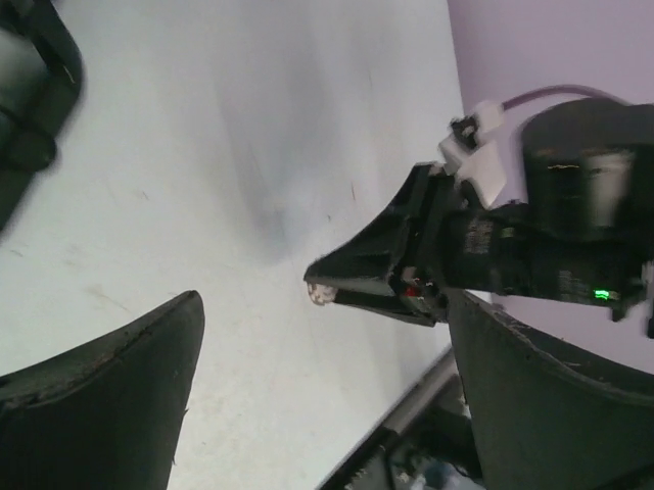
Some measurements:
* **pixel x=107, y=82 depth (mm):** 291
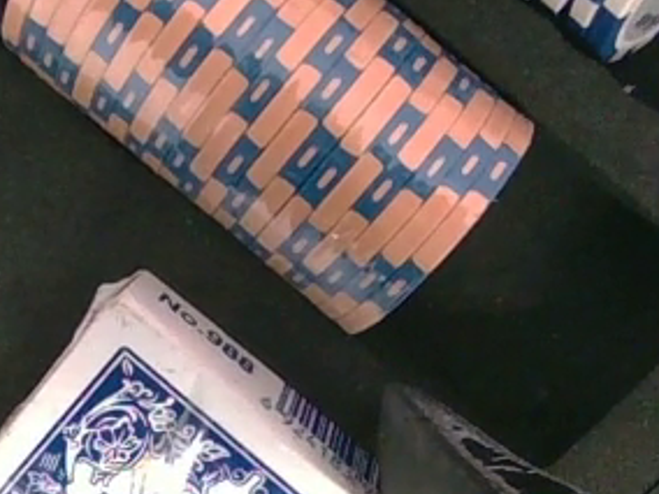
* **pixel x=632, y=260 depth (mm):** 154
